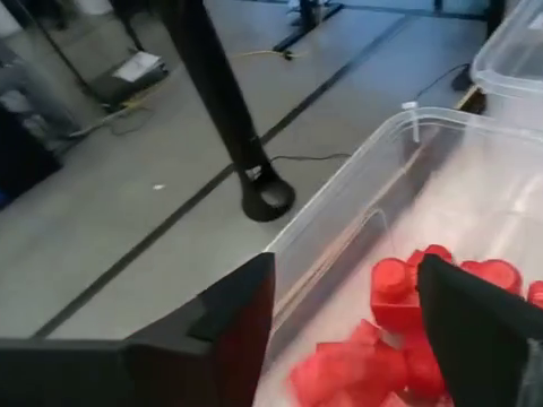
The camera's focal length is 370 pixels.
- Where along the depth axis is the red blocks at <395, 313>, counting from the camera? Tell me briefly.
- Maybe 0.23 m.
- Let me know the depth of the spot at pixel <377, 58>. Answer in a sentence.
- The spot at pixel <377, 58> sits about 1.86 m away.
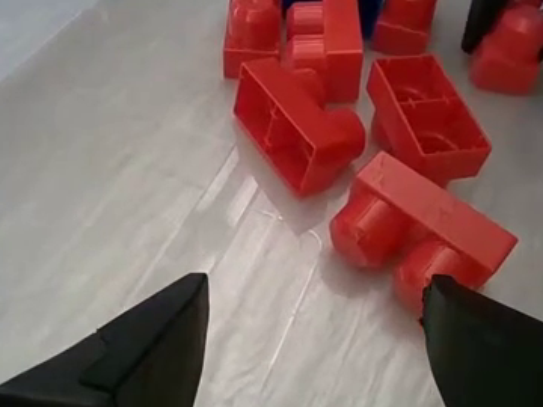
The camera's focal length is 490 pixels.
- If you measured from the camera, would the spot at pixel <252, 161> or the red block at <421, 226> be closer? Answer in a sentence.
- The red block at <421, 226> is in front.
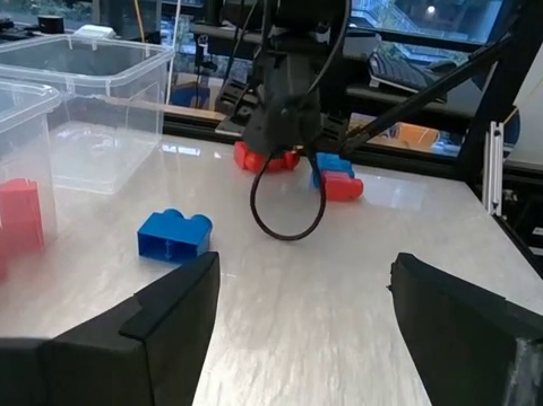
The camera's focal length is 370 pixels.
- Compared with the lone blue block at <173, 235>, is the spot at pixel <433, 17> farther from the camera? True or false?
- true
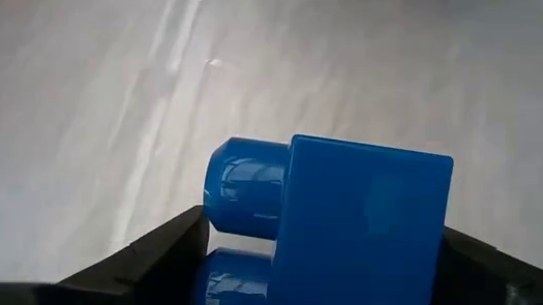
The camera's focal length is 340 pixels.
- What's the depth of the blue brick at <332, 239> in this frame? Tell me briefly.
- Around 0.07 m.
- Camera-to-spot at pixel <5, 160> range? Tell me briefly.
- Estimated at 0.16 m.
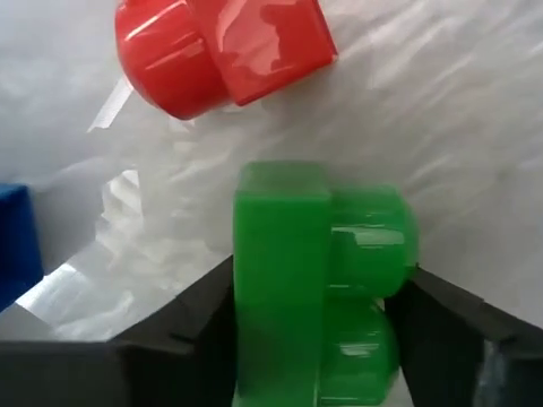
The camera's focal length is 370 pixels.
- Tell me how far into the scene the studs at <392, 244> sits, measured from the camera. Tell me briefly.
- Approximately 0.08 m.
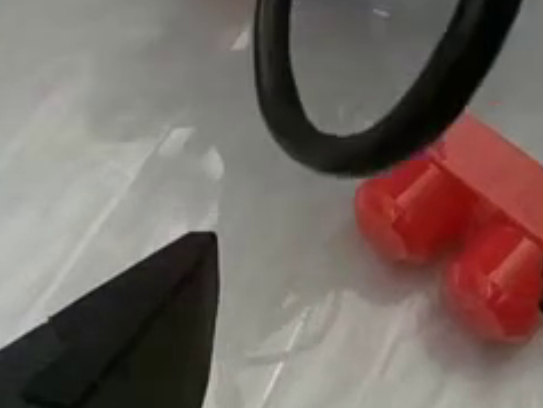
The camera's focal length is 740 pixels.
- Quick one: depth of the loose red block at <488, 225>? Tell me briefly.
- Roughly 0.19 m.
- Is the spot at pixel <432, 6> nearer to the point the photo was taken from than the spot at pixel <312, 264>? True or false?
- false
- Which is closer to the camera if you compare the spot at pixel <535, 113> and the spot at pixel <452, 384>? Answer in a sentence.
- The spot at pixel <452, 384> is closer.
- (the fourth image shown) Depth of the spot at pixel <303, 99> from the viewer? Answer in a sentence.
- The spot at pixel <303, 99> sits about 0.20 m away.
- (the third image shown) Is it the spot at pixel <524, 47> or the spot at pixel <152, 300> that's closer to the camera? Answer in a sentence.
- The nearer one is the spot at pixel <152, 300>.
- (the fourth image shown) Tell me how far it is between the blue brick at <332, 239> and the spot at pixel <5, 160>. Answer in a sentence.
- The distance is about 0.18 m.
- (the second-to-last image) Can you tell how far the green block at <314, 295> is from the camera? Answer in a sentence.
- The depth is 0.08 m.
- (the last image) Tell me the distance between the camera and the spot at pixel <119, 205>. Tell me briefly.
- 0.22 m, roughly.
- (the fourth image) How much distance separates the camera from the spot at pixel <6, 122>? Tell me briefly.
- 0.17 m.
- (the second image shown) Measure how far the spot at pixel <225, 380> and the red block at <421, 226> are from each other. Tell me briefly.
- Around 0.09 m, point to point.
